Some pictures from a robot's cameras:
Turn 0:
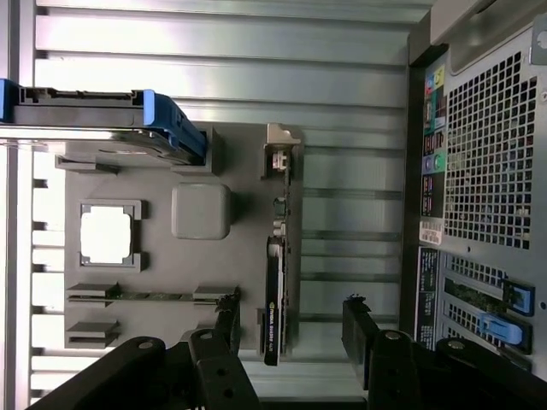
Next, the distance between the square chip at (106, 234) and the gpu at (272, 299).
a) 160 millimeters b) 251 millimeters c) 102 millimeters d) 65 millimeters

a

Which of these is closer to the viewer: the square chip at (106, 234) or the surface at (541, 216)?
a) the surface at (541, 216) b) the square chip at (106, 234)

a

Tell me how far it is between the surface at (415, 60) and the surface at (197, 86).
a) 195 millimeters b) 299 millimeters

a

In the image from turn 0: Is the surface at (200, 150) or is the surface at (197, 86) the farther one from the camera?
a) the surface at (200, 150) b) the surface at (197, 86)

b

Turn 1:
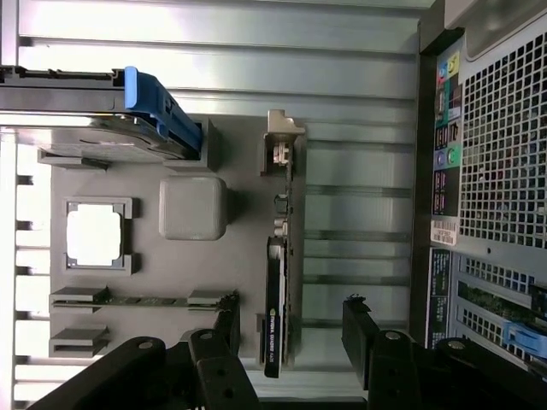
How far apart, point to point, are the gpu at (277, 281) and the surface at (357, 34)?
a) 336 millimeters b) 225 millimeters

b

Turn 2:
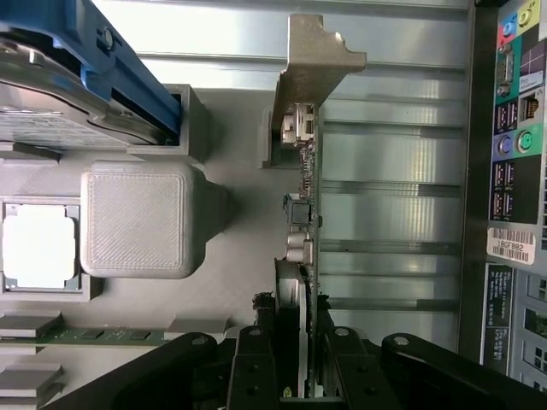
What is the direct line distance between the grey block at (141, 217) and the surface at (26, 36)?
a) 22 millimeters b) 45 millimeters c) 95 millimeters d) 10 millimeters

b

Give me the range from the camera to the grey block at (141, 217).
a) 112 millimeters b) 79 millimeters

b

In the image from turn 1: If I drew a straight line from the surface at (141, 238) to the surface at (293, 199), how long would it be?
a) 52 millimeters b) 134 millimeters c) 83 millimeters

b

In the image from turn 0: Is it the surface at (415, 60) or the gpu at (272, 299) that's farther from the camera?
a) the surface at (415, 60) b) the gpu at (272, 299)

a

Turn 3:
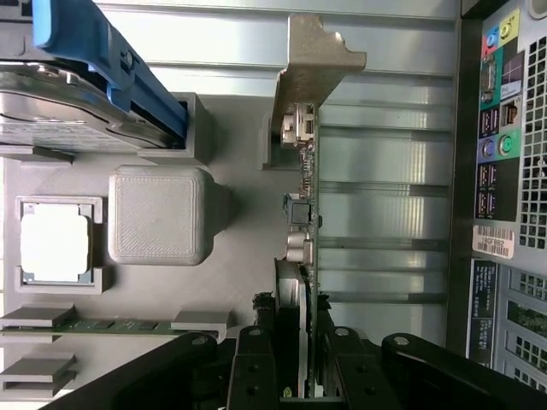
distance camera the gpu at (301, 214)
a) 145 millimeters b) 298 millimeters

a

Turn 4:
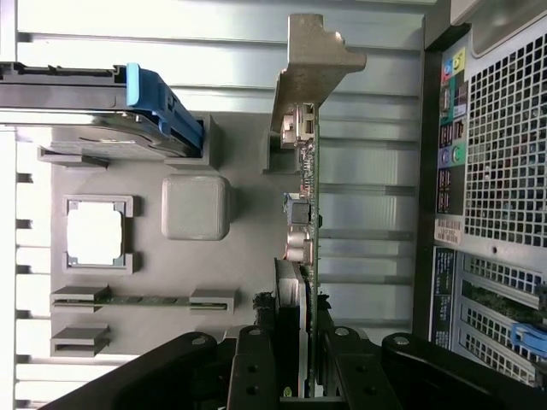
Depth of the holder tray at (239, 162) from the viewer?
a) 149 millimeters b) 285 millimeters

b

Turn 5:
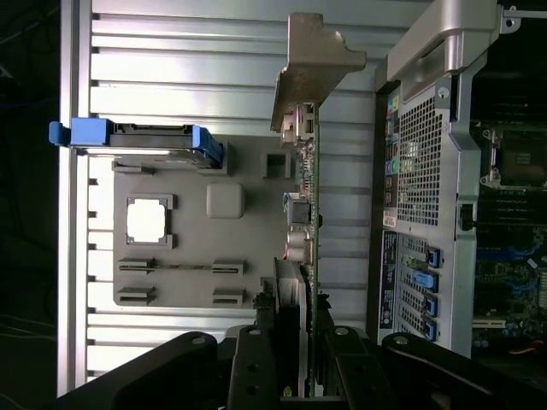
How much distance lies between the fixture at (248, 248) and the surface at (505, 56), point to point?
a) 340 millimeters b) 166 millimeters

a

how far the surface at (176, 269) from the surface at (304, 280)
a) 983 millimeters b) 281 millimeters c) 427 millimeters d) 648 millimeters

b

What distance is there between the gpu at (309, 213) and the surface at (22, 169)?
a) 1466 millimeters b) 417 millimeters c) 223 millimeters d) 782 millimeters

a

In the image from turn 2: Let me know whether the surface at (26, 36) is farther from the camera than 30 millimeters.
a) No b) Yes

b

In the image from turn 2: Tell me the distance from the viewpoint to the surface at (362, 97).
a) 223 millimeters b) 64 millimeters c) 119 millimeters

a

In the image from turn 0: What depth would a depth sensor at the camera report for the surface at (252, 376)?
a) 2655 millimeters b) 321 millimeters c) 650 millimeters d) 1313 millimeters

b

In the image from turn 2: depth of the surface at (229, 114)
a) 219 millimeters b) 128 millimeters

a

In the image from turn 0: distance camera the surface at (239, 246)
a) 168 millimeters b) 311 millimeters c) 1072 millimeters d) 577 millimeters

b

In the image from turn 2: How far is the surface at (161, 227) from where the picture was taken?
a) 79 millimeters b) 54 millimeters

a

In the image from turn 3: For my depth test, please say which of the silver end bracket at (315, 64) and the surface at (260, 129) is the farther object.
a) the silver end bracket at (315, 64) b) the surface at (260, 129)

b

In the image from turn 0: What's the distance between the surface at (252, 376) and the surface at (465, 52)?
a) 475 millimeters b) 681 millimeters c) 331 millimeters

c

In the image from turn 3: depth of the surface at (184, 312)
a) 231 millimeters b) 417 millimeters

a

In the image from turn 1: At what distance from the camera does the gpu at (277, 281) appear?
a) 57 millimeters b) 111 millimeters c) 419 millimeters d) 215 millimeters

d

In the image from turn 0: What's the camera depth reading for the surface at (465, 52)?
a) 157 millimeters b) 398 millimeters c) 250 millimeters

c

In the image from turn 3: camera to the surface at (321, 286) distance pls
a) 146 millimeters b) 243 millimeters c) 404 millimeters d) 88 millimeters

b

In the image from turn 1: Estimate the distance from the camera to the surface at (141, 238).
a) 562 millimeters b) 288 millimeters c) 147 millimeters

b

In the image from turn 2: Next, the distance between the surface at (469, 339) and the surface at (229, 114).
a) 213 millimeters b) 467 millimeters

a

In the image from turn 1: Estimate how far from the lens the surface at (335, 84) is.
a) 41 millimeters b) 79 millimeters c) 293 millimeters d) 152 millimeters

c

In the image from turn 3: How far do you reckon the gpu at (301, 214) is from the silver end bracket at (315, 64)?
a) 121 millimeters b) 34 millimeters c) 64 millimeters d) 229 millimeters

c

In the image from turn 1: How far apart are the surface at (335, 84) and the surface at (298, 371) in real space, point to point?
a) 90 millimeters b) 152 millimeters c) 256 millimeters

c

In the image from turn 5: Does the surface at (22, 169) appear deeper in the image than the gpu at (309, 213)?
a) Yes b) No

a

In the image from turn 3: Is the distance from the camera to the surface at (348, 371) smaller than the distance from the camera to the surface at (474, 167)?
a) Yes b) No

a

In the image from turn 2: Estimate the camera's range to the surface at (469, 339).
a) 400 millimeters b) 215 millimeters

b

